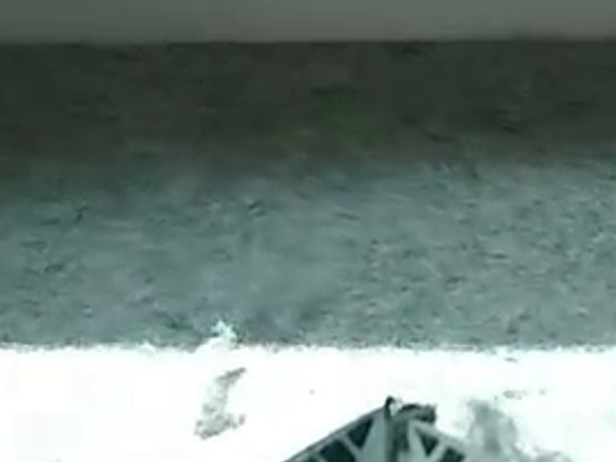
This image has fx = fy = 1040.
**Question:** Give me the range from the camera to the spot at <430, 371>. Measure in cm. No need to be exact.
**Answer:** 31 cm

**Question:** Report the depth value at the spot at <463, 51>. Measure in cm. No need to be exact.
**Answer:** 46 cm

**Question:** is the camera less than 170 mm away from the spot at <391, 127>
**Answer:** nope

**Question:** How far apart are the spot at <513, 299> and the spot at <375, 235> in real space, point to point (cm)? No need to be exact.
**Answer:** 6 cm

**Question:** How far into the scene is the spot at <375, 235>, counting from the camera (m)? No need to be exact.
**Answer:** 0.36 m

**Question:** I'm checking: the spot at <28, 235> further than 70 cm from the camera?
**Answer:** nope

